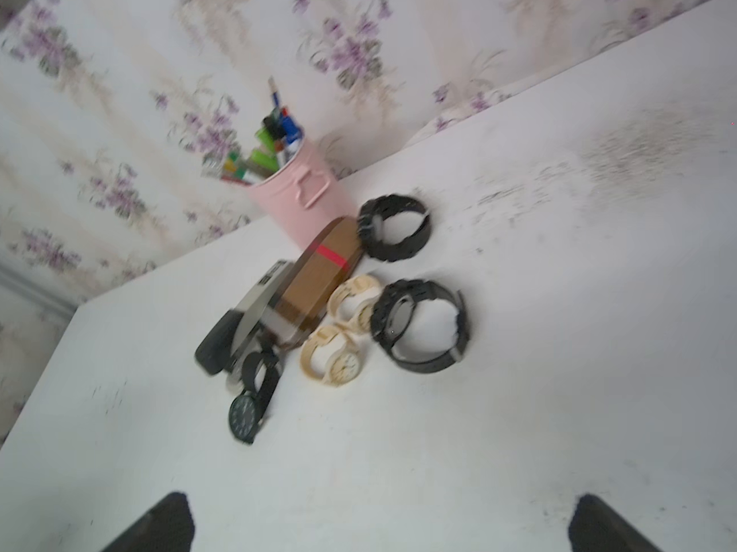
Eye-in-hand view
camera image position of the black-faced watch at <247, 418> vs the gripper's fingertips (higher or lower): higher
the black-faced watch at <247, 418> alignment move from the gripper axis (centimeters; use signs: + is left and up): +12.6, -18.0
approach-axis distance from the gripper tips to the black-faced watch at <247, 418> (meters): 0.224
